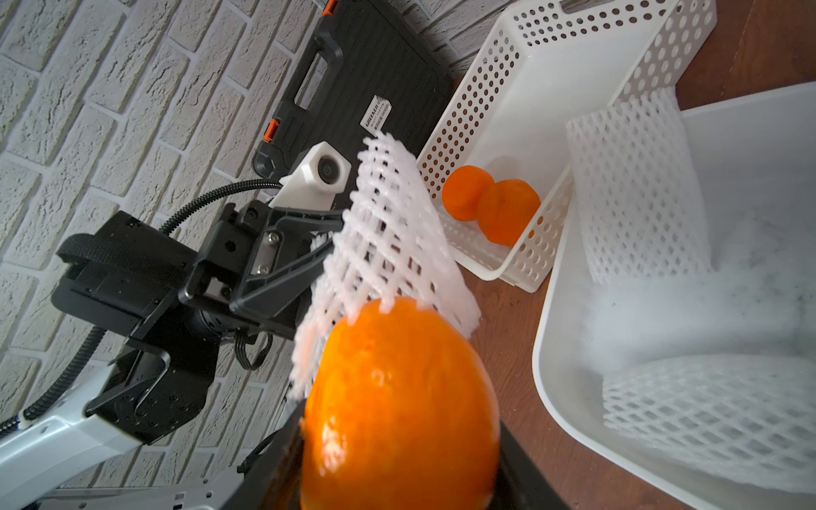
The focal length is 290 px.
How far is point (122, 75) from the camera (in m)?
0.464
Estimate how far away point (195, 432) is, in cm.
61.0
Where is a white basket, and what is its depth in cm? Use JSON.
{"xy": [551, 69], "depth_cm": 41.6}
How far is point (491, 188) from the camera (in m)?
0.338
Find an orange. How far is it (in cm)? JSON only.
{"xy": [400, 420], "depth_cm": 6.2}
